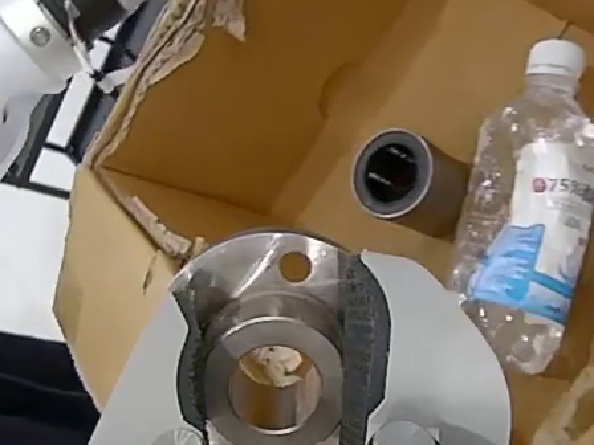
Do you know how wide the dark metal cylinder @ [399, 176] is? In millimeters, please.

46 mm

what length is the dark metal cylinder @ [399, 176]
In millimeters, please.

66 mm

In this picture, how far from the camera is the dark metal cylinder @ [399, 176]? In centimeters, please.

37.3 cm

